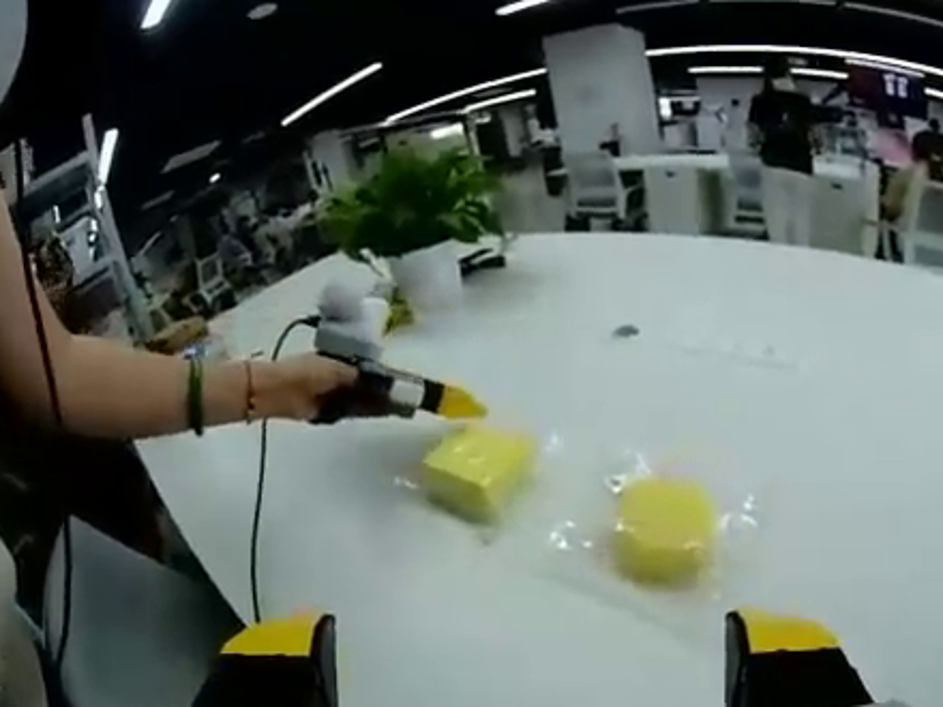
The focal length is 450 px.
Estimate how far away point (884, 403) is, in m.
0.406
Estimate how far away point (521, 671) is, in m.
0.274
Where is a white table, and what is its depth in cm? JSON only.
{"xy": [869, 408], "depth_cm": 40.7}
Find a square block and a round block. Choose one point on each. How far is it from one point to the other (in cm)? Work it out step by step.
Square block: pixel (479, 470), depth ~ 39.3 cm
Round block: pixel (663, 525), depth ~ 31.0 cm
Offset across the image ~ 14.4 cm
Depth offset = 39.3 - 31.0 = 8.3 cm
Total distance = sqrt(offset across the image**2 + depth offset**2) = sqrt(14.4**2 + 8.3**2) = 16.6 cm
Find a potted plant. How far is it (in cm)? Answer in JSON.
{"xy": [401, 204], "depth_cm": 74.6}
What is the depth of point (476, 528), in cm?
39.2
